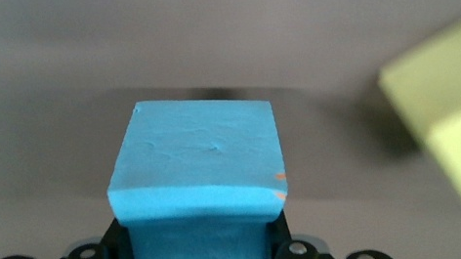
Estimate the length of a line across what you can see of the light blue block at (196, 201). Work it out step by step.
Real size ≈ 5.7 cm
Opposite edges: (109, 201), (283, 201)
Size in the image = 283 − 109 = 174 px
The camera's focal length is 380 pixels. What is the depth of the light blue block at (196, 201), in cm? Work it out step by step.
Depth = focal length × real size / size in the image = 380 × 5.7 / 174 = 12.4 cm
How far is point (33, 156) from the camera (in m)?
0.238
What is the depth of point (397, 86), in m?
0.194
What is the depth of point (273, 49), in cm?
20.2
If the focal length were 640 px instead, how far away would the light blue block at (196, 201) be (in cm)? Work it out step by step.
Depth = focal length × real size / size in the image = 640 × 5.7 / 174 = 21.0 cm
